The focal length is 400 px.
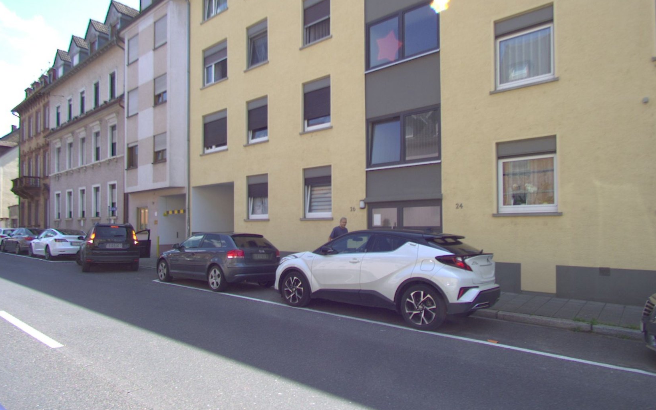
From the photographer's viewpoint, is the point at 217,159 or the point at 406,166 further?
the point at 217,159

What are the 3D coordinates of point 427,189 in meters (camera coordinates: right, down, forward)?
(2.54, -0.39, 10.37)

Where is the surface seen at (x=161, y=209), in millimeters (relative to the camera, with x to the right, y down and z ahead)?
(-8138, 202, 19175)

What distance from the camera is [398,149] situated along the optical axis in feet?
43.2

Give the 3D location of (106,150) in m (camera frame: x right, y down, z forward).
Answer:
(-13.05, -3.14, 23.06)

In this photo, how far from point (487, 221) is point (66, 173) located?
28.4 meters

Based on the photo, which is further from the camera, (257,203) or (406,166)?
(257,203)

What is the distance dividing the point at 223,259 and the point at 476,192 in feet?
20.1

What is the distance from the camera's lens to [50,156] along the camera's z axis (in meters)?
29.8

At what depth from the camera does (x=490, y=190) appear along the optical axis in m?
9.35

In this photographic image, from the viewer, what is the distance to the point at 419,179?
1053 cm

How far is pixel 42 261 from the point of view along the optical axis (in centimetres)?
1769

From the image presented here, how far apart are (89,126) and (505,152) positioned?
25.1 metres

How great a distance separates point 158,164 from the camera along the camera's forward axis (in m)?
18.1

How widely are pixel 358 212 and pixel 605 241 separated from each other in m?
5.82

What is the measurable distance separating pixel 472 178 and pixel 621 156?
279 cm

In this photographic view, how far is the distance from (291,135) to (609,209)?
8.97 metres

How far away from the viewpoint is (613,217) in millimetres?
7892

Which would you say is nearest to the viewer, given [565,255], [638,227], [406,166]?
[638,227]

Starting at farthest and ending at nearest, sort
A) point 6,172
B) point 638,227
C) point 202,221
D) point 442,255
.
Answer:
point 6,172
point 202,221
point 638,227
point 442,255

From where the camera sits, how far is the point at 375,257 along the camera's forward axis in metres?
6.63

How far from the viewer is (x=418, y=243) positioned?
6.35 metres
